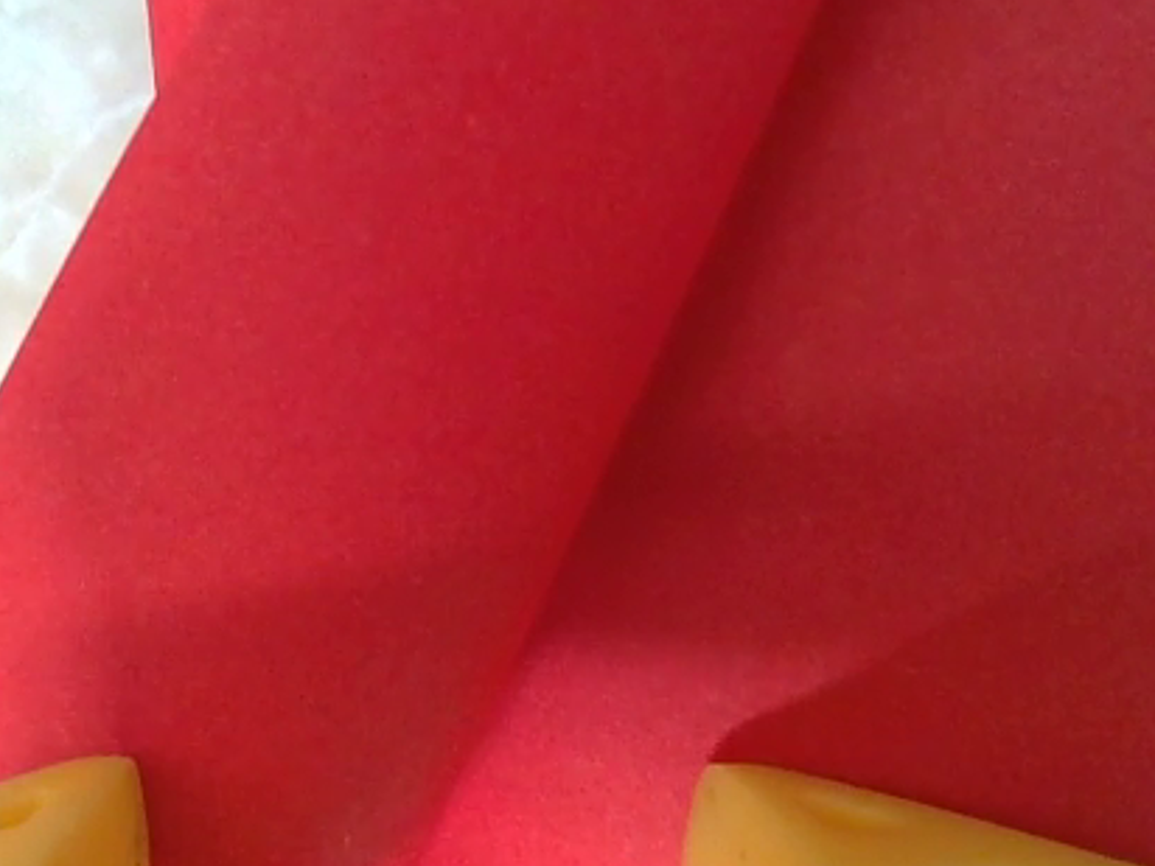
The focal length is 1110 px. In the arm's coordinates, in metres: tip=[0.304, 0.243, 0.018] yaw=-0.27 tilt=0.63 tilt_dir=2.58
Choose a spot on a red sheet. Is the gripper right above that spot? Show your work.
Red sheet: at (974, 407)
Where the gripper would land: (456, 786)
Offset right in the picture ~ 0.036 m
Offset up in the picture ~ 0.039 m
Picture right, in the arm's axes = (cos(yaw), sin(yaw)) = (cos(-0.27), sin(-0.27)) = (0.964, -0.267)
Picture up, in the arm's axes = (-sin(yaw), cos(yaw)) = (0.267, 0.964)
Move = offset right * picture right + offset up * picture up = 0.036 * (0.964, -0.267) + 0.039 * (0.267, 0.964) = (0.045, 0.028) m
Target = tip + move = (0.304, 0.243) + (0.045, 0.028) = (0.349, 0.271) m
Length of the move = sqrt(0.045**2 + 0.028**2) = 0.053 m
Lined up (within 0.02 m)? 0.053 >= 0.02, so no
